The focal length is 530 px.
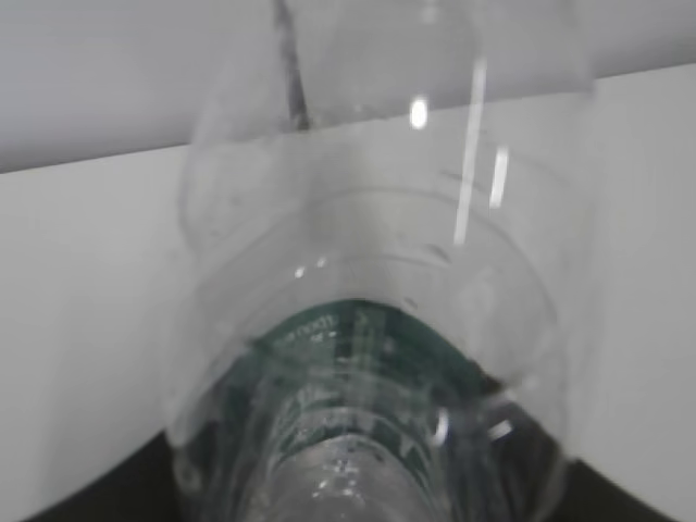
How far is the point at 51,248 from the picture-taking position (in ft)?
0.752

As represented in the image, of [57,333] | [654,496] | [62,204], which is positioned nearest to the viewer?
[654,496]

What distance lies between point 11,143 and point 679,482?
11.86 inches

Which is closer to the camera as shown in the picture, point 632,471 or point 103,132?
point 632,471

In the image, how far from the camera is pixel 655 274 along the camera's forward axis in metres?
0.204

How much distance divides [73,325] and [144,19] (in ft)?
0.401

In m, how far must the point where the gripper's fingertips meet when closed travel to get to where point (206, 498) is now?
0.049

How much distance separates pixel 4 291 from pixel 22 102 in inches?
3.26

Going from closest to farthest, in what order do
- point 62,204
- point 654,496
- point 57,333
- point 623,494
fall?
point 623,494, point 654,496, point 57,333, point 62,204

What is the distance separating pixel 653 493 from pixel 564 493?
4.76 inches

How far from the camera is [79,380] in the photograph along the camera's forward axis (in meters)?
0.197

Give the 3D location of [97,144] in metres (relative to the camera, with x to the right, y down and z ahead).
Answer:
(-0.123, -0.048, 0.264)

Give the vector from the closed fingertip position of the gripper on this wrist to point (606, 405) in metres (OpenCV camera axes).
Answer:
(0.084, 0.022, 0.060)

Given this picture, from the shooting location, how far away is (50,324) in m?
0.210

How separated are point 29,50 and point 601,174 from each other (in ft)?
0.791

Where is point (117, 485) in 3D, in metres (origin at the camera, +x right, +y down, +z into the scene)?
(-0.030, 0.032, 0.071)

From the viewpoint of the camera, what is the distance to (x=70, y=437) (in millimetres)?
186

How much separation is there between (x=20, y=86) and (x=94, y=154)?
48 millimetres

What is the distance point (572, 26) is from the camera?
252 millimetres

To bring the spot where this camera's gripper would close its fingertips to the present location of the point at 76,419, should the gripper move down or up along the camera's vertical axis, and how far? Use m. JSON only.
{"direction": "down", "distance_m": 0.030}

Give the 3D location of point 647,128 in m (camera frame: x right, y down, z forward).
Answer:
(0.135, -0.051, 0.243)

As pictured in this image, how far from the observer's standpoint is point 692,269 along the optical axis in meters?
0.205

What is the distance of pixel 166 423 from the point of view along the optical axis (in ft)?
0.612

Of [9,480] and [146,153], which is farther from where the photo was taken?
[146,153]

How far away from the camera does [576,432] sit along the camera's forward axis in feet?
0.581

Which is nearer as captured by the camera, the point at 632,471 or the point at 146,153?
the point at 632,471

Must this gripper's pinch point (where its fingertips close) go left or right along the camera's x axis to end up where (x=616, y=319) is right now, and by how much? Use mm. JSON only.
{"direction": "right", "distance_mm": 95}
